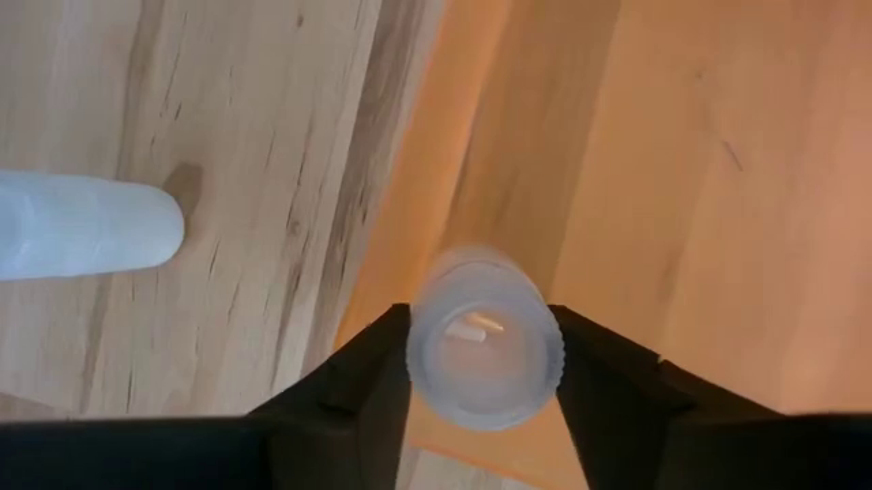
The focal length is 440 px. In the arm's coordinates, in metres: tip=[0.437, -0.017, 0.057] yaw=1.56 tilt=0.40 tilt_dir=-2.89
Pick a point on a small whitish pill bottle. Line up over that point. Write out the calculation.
Small whitish pill bottle: pixel (484, 339)
Going straight down, the gripper lands at: (484, 321)
Error right in the picture ~ 0.000 m
Error up in the picture ~ -0.002 m
Picture right, in the arm's axes = (cos(yaw), sin(yaw)) = (cos(1.56), sin(1.56)) = (0.011, 1.000)
Picture up, in the arm's axes = (-sin(yaw), cos(yaw)) = (-1.000, 0.011)
Move = error right * picture right + error up * picture up = 0.000 * (0.011, 1.000) + (-0.002) * (-1.000, 0.011) = (0.002, 0.000) m
New position = tip + move = (0.437, -0.017) + (0.002, 0.000) = (0.439, -0.017) m
Length of the move = sqrt(0.002**2 + 0.000**2) = 0.002 m
Lined up before moving (within 0.02 m)? 0.002 < 0.02, so yes
